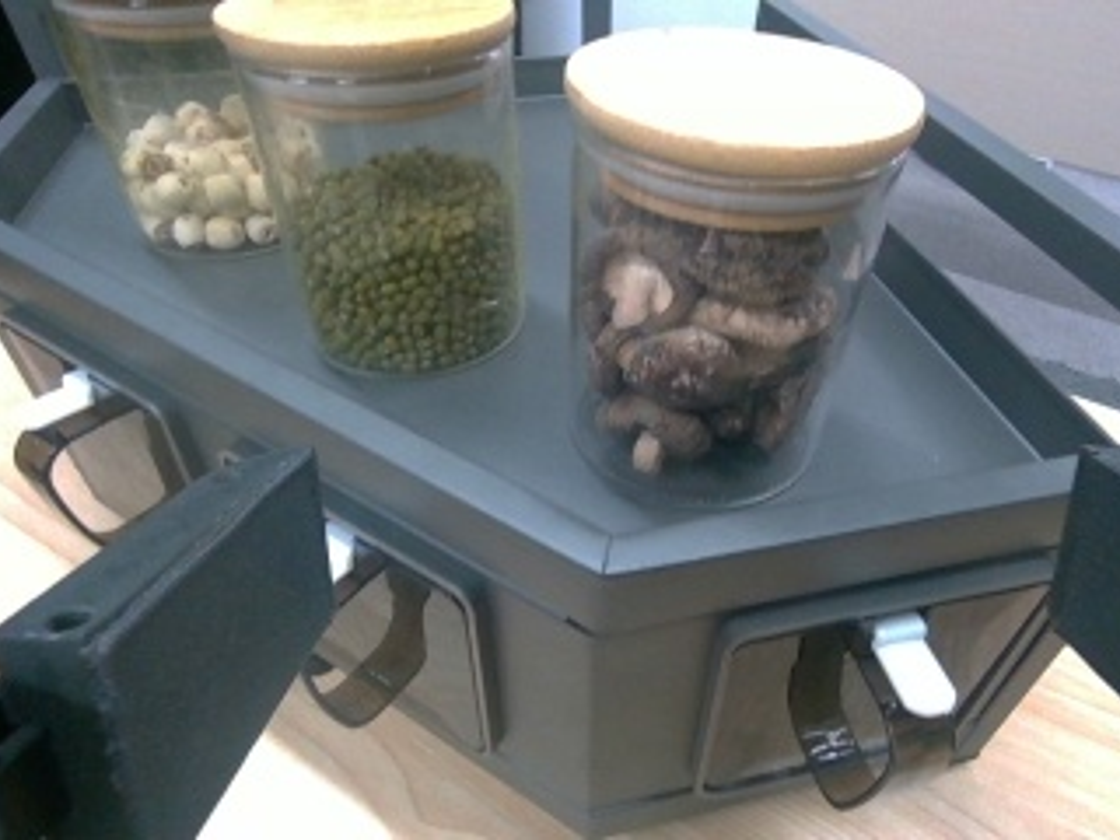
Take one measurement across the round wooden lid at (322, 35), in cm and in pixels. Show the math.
True size ≈ 5.6 cm
Edges: (222, 35), (505, 35)
Apparent size = 505 - 222 = 283 px
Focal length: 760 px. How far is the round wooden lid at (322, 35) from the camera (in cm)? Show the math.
Depth = focal length × true size / apparent size = 760 × 5.6 / 283 = 15.0 cm
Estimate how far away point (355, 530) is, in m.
0.16
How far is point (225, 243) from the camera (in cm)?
23.4
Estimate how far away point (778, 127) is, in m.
0.12
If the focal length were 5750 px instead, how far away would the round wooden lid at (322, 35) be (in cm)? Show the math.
Depth = focal length × true size / apparent size = 5750 × 5.6 / 283 = 113.8 cm
